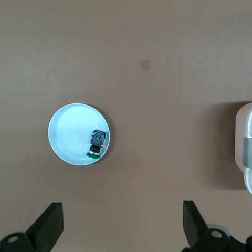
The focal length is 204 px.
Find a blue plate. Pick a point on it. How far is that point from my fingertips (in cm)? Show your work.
Where the fingertips would meet: at (124, 205), depth ≈ 16.4 cm
Blue plate: at (70, 131), depth ≈ 60.8 cm
Forward = object depth - fingertip depth = 60.8 - 16.4 = 44.4 cm
Right of the fingertips ≈ -19.0 cm
Down from the fingertips ≈ -5.3 cm
Distance = √(forward² + right² + down²) = √(44.4² + (-19.0)² + (-5.3)²) = 48.6 cm
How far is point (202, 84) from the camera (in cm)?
55.6
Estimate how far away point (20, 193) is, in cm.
66.0
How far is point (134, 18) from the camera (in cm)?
54.3
